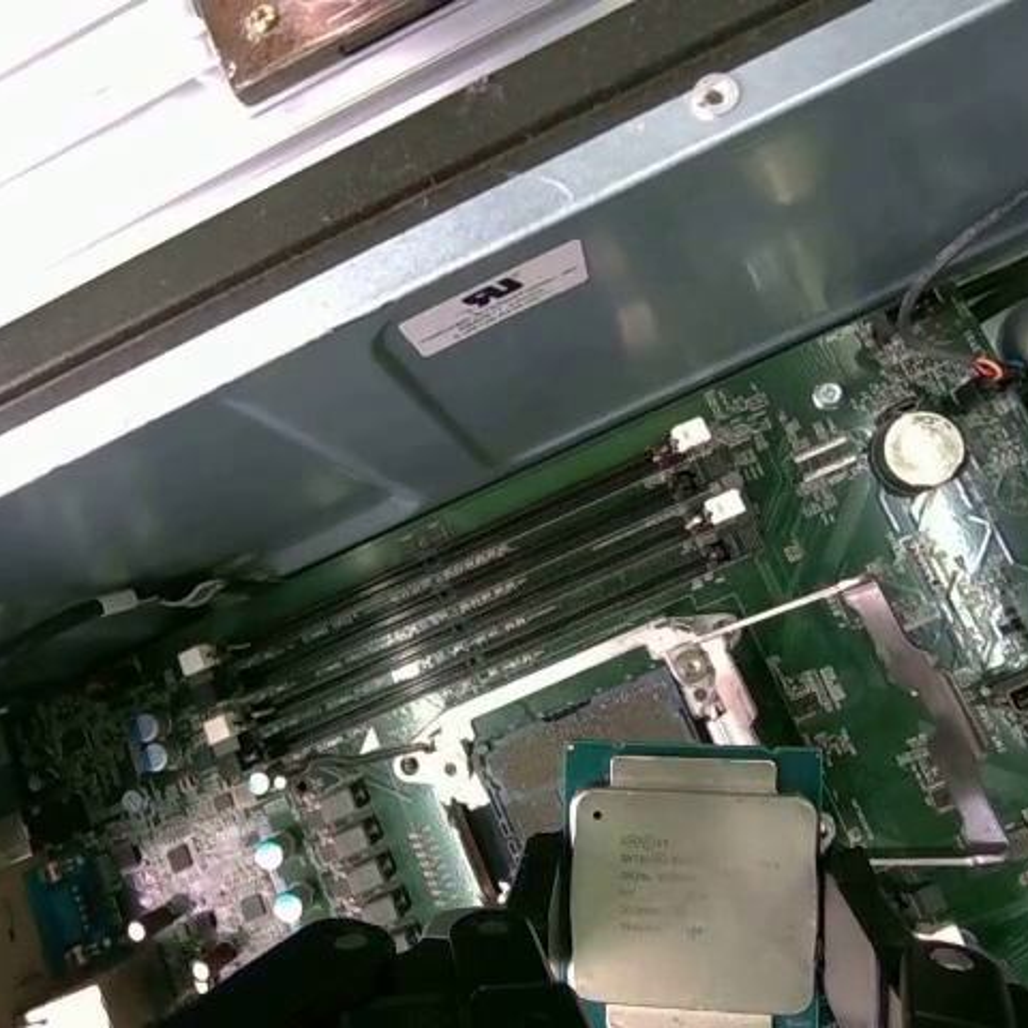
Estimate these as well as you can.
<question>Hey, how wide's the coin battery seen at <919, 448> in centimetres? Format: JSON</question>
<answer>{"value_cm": 2.3}</answer>
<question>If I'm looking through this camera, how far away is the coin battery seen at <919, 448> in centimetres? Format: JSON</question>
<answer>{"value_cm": 21.9}</answer>
